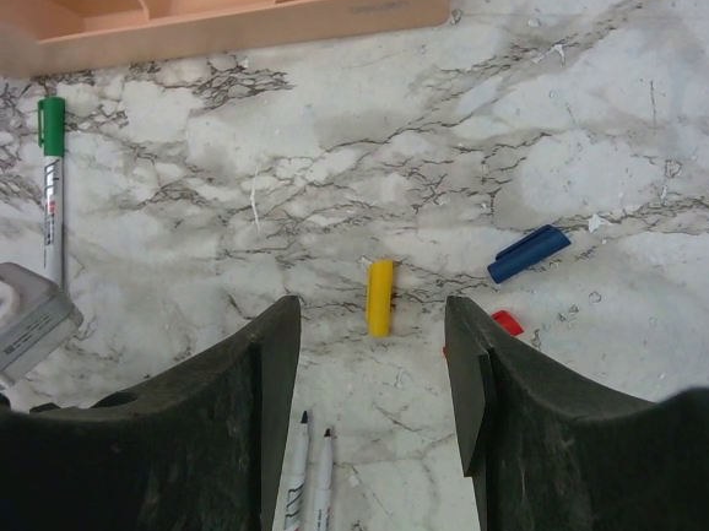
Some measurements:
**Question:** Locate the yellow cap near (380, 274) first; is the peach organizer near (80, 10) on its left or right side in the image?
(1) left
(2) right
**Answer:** 1

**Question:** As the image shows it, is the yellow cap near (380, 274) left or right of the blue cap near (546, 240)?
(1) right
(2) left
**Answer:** 2

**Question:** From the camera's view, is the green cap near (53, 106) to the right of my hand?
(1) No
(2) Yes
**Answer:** 1

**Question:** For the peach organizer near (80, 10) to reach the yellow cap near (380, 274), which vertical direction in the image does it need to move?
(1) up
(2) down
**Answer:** 2

